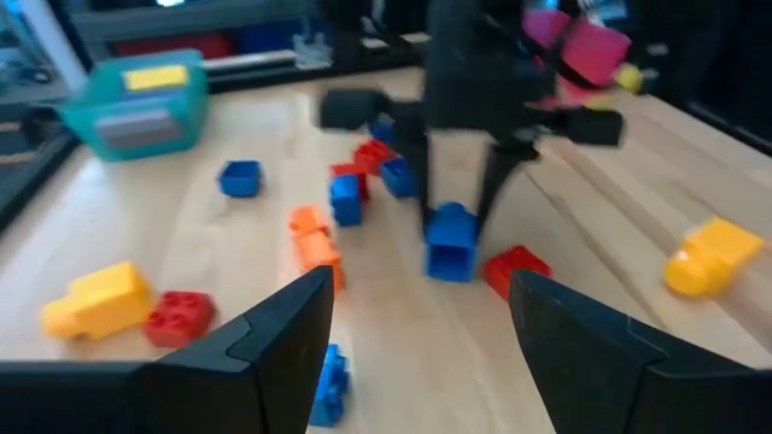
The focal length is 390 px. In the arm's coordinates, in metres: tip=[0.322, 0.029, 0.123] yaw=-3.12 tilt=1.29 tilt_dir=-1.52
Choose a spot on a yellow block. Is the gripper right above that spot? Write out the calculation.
Yellow block: pixel (105, 305)
Spot straight below the gripper: below the image
Error right in the image ≈ -0.202 m
Error up in the image ≈ 0.090 m
Image right, in the arm's axes = (cos(yaw), sin(yaw)) = (cos(-3.12), sin(-3.12)) = (-1.000, -0.022)
Image up, in the arm's axes = (-sin(yaw), cos(yaw)) = (0.022, -1.000)
Move = error right × image right + error up × image up = -0.202 × (-1.000, -0.022) + 0.090 × (0.022, -1.000) = (0.204, -0.086) m
Target = tip + move = (0.322, 0.029) + (0.204, -0.086) = (0.526, -0.057) m
Length of the move = √(0.204² + (-0.086)²) = 0.221 m
Lined up (within 0.02 m)? 0.221 ≥ 0.02, so no
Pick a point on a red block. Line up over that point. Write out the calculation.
Red block: pixel (177, 323)
Spot straight below the gripper: below the image
Error right in the image ≈ -0.150 m
Error up in the image ≈ 0.078 m
Image right, in the arm's axes = (cos(yaw), sin(yaw)) = (cos(-3.12), sin(-3.12)) = (-1.000, -0.022)
Image up, in the arm's axes = (-sin(yaw), cos(yaw)) = (0.022, -1.000)
Move = error right × image right + error up × image up = -0.150 × (-1.000, -0.022) + 0.078 × (0.022, -1.000) = (0.152, -0.075) m
Target = tip + move = (0.322, 0.029) + (0.152, -0.075) = (0.474, -0.046) m
Length of the move = √(0.152² + (-0.075)²) = 0.169 m
Lined up before the move (within 0.02 m)? 0.169 ≥ 0.02, so no
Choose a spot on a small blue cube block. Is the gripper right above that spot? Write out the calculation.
Small blue cube block: pixel (239, 176)
Spot straight below the gripper: below the image
Error right in the image ≈ -0.165 m
Error up in the image ≈ 0.252 m
Image right, in the arm's axes = (cos(yaw), sin(yaw)) = (cos(-3.12), sin(-3.12)) = (-1.000, -0.022)
Image up, in the arm's axes = (-sin(yaw), cos(yaw)) = (0.022, -1.000)
Move = error right × image right + error up × image up = -0.165 × (-1.000, -0.022) + 0.252 × (0.022, -1.000) = (0.171, -0.248) m
Target = tip + move = (0.322, 0.029) + (0.171, -0.248) = (0.493, -0.219) m
Length of the move = √(0.171² + (-0.248)²) = 0.301 m
Lined up (within 0.02 m)? 0.301 ≥ 0.02, so no
